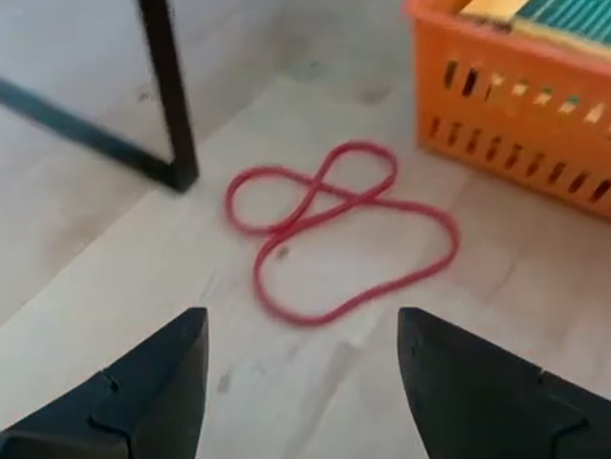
From the camera's point of view, which is nearer: the surface at 150,136 or the surface at 325,361?
The surface at 325,361

Quick check: how far is the surface at 25,316 from the surface at 150,136 in inches?
3.5in

How much distance separates the camera from the surface at 558,105 in inches?
6.4in

the depth at the surface at 25,316 in inches?
6.0in

depth of the surface at 342,349
[inches]
6.1in

Find the distance between the surface at 558,105 and the surface at 325,361. [inches]
4.2in

How far is the surface at 104,341 from me, looking through this camera in inches?
5.9in

Tell me the distance between the camera and the surface at 257,380. [inches]
5.8in

